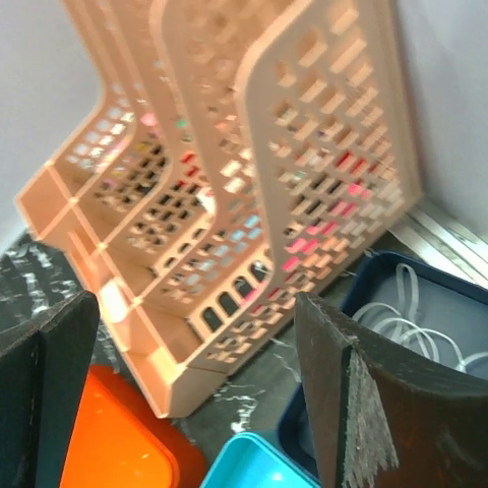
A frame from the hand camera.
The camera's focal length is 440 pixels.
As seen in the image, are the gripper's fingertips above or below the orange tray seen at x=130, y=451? above
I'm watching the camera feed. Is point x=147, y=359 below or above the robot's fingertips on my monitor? below
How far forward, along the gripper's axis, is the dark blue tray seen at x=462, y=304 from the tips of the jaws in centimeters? 11.2
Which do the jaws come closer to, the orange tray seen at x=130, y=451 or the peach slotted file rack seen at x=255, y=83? peach slotted file rack
